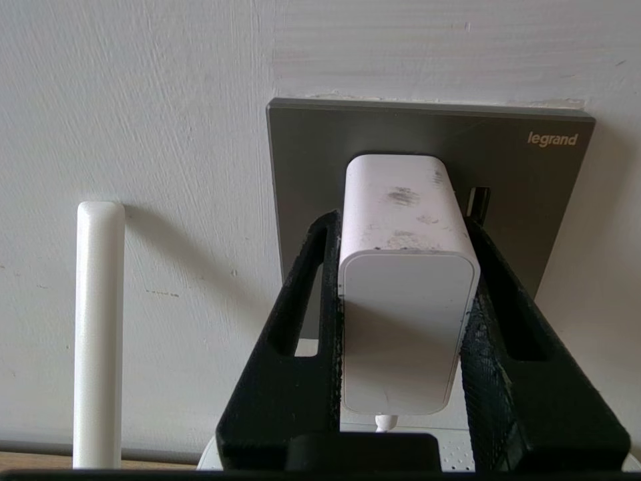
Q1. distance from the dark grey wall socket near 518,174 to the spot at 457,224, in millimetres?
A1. Approx. 37 mm.

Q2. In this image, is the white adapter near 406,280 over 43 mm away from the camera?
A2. Yes.

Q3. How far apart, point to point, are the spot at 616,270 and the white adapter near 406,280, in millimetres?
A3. Approx. 97 mm.

